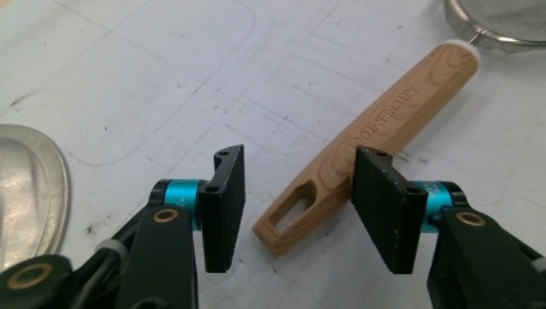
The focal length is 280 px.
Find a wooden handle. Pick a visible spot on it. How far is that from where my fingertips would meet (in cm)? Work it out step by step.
Where the fingertips would meet: pixel (296, 173), depth ≈ 11.4 cm
Wooden handle: pixel (392, 121), depth ≈ 9.9 cm
Ahead = object depth − fingertip depth = 9.9 − 11.4 = -1.5 cm
Right of the fingertips ≈ 3.3 cm
Down from the fingertips ≈ -1.9 cm
Total distance = √(ahead² + right² + down²) = √((-1.5)² + 3.3² + (-1.9)²) = 4.1 cm
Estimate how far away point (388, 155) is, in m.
0.087
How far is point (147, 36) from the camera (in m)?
0.195
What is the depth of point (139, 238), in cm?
5.9
